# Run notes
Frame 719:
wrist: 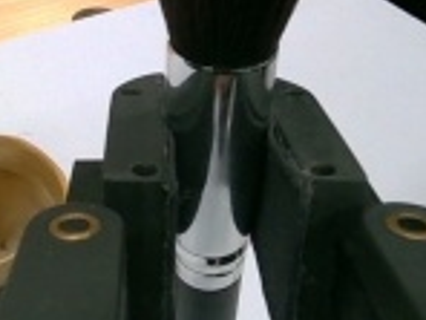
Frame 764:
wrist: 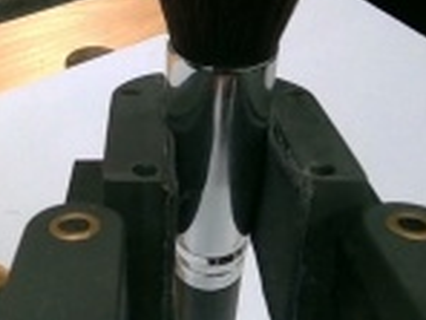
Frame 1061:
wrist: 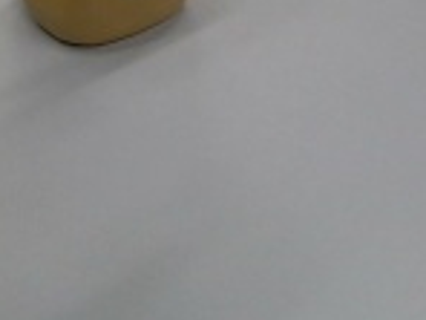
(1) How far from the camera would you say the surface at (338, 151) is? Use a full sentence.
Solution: The scene depth at the surface at (338, 151) is 0.261 meters.
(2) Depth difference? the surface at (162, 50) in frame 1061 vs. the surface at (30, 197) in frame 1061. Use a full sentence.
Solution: The depth offset of the surface at (162, 50) in frame 1061 relative to the surface at (30, 197) in frame 1061 is 0.062 meters.
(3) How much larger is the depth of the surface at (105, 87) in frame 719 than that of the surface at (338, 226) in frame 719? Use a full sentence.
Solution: With the surface at (338, 226) in frame 719 set to zero depth, the surface at (105, 87) in frame 719 sits at 0.336 meters.
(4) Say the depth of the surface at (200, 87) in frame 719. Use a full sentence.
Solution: The surface at (200, 87) in frame 719 sits 0.083 meters from the camera.
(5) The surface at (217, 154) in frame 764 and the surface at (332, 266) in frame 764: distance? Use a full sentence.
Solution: The Euclidean distance from the surface at (217, 154) in frame 764 to the surface at (332, 266) in frame 764 measures 0.021 meters.
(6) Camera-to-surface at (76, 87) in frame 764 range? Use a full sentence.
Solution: Seen from the camera, the surface at (76, 87) in frame 764 lies at a depth of 0.416 meters.
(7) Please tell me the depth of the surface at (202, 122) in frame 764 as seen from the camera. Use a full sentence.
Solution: Along the camera's viewing axis, the surface at (202, 122) in frame 764 is 0.084 meters out.
